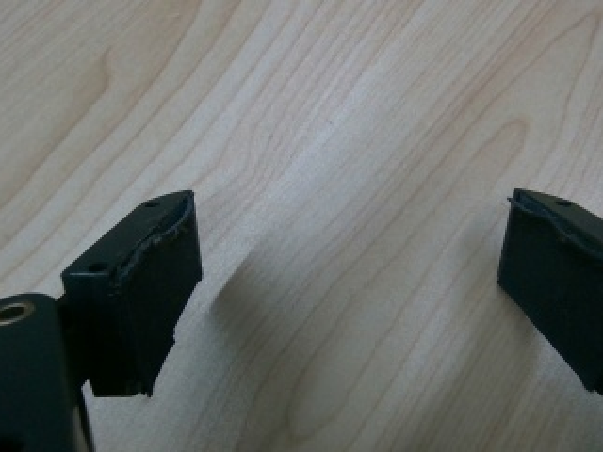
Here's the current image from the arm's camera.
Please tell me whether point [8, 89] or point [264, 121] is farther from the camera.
Point [8, 89]
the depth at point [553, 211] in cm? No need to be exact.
Approx. 8 centimetres
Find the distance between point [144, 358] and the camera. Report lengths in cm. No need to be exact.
Approx. 7 centimetres
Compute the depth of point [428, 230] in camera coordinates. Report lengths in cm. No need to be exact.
Approx. 11 centimetres
